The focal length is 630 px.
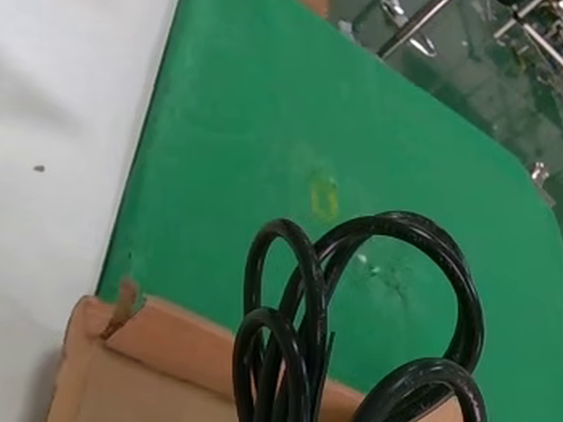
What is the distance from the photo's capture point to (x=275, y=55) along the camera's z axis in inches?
25.79

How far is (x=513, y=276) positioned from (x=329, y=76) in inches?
11.98

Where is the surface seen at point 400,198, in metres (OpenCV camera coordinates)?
(0.121, -0.011, 0.660)

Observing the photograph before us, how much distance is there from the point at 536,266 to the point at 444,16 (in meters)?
3.319

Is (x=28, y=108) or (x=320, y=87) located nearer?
(x=28, y=108)

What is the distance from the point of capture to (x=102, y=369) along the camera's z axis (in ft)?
1.110

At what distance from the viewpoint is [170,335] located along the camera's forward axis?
33.6 centimetres

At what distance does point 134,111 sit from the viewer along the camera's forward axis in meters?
0.488

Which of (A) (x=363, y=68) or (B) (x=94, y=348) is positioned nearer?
(B) (x=94, y=348)

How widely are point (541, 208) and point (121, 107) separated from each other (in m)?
0.622

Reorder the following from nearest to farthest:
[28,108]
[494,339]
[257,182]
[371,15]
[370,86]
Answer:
[28,108] → [257,182] → [494,339] → [370,86] → [371,15]

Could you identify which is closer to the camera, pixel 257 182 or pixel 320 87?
pixel 257 182

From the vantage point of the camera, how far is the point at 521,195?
86.6 cm

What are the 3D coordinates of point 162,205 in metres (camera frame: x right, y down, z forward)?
(-0.084, -0.004, 0.440)

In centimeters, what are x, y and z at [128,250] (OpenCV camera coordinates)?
(-9.8, 2.5, 39.8)

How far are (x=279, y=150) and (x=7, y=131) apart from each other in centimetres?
24.5

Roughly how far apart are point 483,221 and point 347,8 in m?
2.364

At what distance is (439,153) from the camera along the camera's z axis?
2.540ft

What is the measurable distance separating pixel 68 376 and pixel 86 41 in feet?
0.982

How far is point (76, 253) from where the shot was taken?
382mm

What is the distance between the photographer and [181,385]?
1.201 ft

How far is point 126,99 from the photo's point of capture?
0.489 m

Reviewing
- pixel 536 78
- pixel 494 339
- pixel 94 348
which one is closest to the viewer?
pixel 94 348
